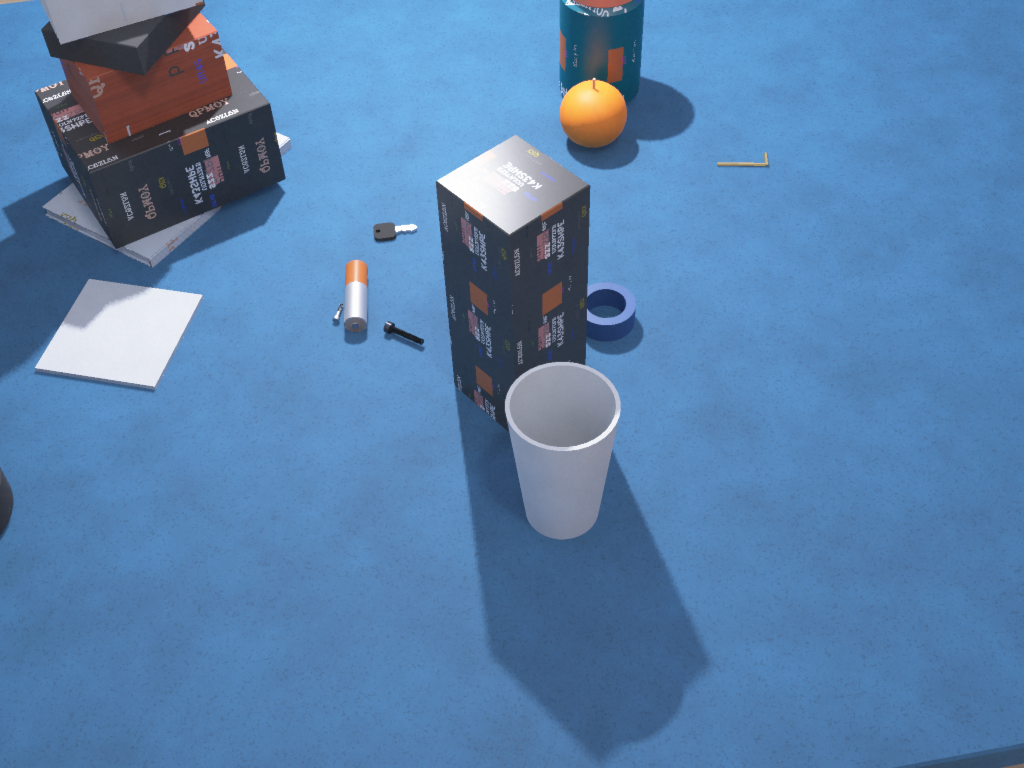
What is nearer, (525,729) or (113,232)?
(525,729)

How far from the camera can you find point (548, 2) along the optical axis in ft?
4.316

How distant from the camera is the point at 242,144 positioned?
1.076 m

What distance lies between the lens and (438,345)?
100.8 cm

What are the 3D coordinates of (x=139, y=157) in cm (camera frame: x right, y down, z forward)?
(-30.0, -18.2, 102.8)

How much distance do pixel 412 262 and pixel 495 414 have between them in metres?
0.187

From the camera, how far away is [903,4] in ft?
4.254

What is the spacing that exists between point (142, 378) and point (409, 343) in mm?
208

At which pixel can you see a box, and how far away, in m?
(167,159), 1.044 m

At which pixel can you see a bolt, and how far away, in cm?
(392, 328), 101.1 cm

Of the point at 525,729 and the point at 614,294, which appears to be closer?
the point at 525,729

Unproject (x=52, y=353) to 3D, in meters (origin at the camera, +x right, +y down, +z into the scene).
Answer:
(-0.362, -0.024, 1.007)

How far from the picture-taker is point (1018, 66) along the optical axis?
1224mm

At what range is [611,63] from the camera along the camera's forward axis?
1.150 m

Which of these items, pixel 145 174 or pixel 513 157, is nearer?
pixel 513 157

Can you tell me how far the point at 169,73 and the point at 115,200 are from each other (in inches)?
4.41

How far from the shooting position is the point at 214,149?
1064mm

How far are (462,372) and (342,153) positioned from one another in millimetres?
315

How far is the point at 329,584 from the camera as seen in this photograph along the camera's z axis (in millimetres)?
867
